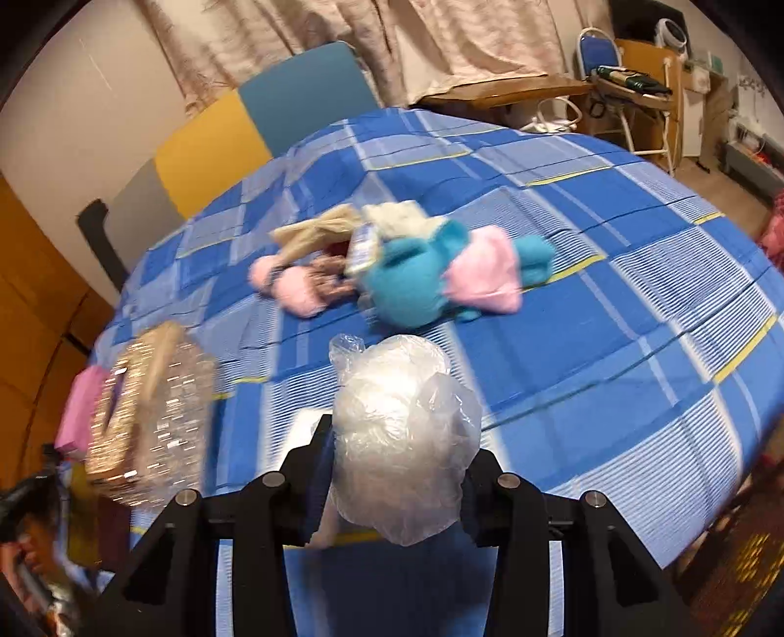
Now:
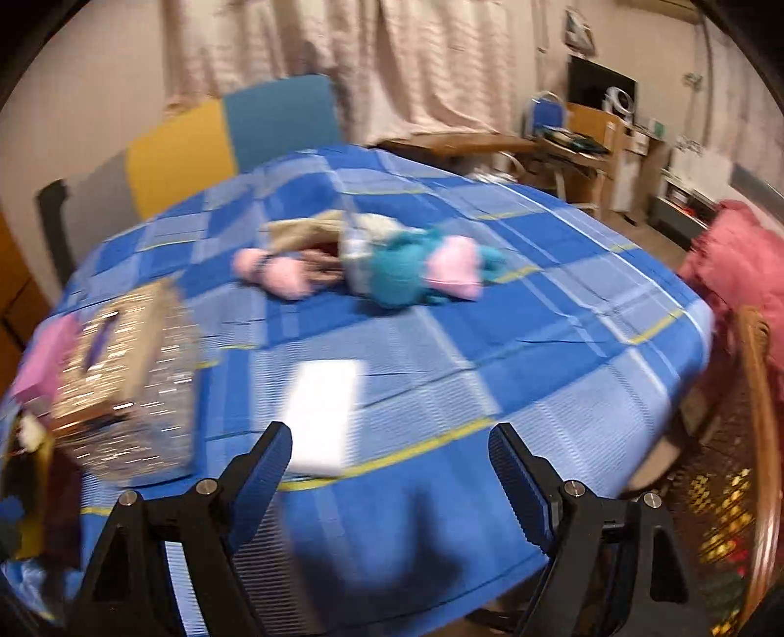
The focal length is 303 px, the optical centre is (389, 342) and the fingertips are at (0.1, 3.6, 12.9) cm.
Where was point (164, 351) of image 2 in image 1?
[170, 404]
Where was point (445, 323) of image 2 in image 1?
[476, 351]
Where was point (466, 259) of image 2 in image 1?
[499, 261]
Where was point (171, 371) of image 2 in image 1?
[178, 423]
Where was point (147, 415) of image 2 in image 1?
[154, 476]
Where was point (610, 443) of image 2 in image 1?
[651, 542]
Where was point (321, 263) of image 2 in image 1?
[336, 269]
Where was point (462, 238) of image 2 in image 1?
[495, 230]
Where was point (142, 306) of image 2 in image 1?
[144, 362]
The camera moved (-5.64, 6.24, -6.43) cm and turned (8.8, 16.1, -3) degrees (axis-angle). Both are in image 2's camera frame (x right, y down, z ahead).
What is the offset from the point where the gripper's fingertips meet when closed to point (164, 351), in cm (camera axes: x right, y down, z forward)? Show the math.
In image 1: (170, 404)
Lens distortion: too large to triangulate
Depth by eye ≈ 19.5 cm
Right of the camera ≈ -18.2 cm
Down from the camera ≈ 0.7 cm
Offset = (right, down, depth) - fingertips = (-18.2, 0.7, 19.5) - (0.1, 3.6, 12.9) = (-18.3, -2.9, 6.6) cm
Would closing now pinch that exact spot? no
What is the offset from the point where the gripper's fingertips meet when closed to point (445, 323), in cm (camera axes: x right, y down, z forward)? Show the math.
In image 1: (476, 351)
Lens distortion: small
Corrected for the turn = (476, 351) rotated by (-8.8, -16.1, 3) degrees = (387, 399)
Shift in y = 399 - 323 = 76 px
Pixels from centre = 399 - 342 = 57 px
Depth = (focal length * move down - pixels from centre * move ahead) / shift = (303 * 6.24 - 57 * (-6.43)) / 76 = (1890.72 - (-366.51)) / 76 = 2257.23 / 76 = 29.7 cm
Right of the camera ≈ 5.6 cm
Down from the camera ≈ -2.0 cm
Offset = (right, down, depth) - fingertips = (5.6, -2.0, 29.7) - (0.1, 3.6, 12.9) = (5.5, -5.6, 16.8) cm
Would closing now pinch that exact spot? no
